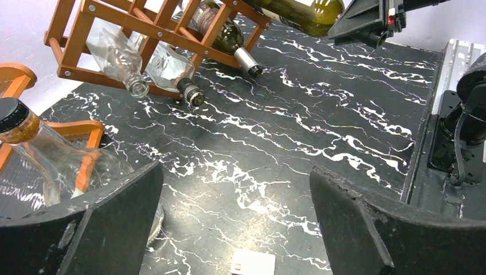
Question: Picture the gripper moving 2 centimeters forward the way it points: would its fingertips end up past the black cap seen at (x=14, y=110)?
Answer: No.

Question: Horizontally in the photo, is the path from the black cap seen at (x=14, y=110) to the dark green wine bottle seen at (x=311, y=15) to the right or to the left?
Answer: Right.

Question: what side of the rack seen at (x=156, y=22) is the gripper on, horizontally speaking, in this image?
Answer: Right.

Question: Say the robot moves its gripper 10 centimeters forward in the direction it's pointing. Would the fingertips end up past where they'd be level with the dark green wine bottle seen at (x=311, y=15)?
Answer: No.

Question: In the image, to move the black cap seen at (x=14, y=110) to the rack seen at (x=156, y=22), is the direction down or up?
Answer: Up.

